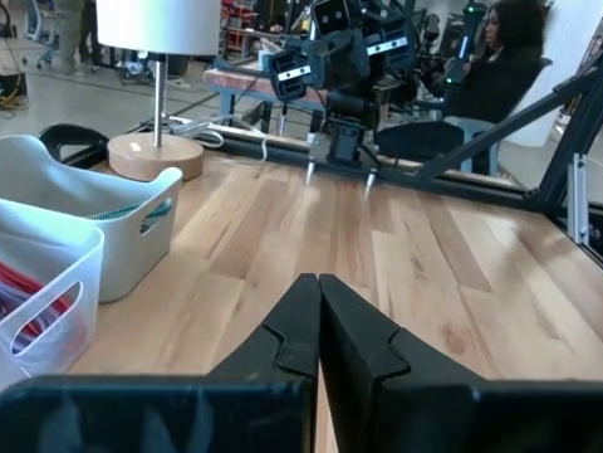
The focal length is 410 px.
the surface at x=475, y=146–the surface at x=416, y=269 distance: 346 mm
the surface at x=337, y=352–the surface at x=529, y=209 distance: 776 mm
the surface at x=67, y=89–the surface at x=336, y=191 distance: 4525 mm
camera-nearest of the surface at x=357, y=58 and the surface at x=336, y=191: the surface at x=357, y=58
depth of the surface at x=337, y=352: 82 mm
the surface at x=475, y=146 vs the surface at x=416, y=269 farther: the surface at x=475, y=146
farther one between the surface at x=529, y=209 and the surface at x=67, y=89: the surface at x=67, y=89
